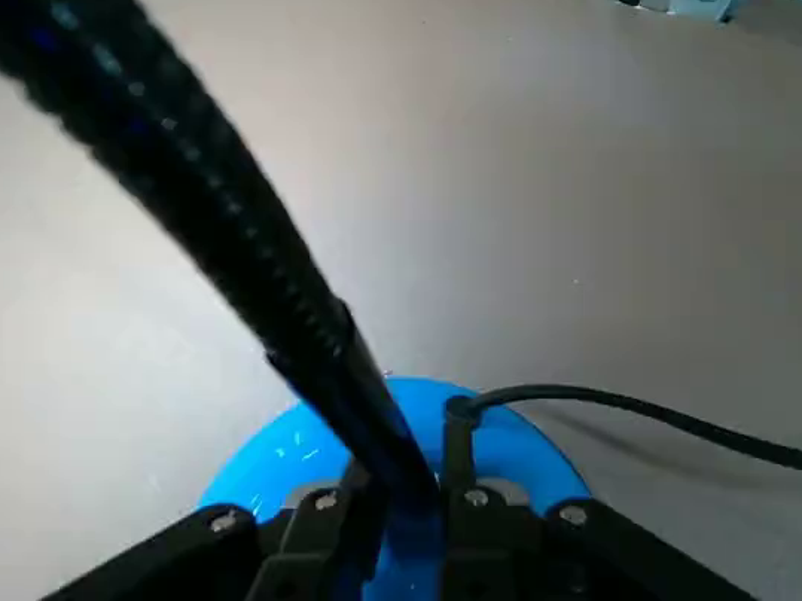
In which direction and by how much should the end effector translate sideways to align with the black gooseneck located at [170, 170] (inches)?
left 0.5
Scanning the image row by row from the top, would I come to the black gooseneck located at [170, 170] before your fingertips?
yes
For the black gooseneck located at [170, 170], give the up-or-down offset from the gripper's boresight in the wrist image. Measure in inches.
up 2.9
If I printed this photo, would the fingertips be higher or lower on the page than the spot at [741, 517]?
higher
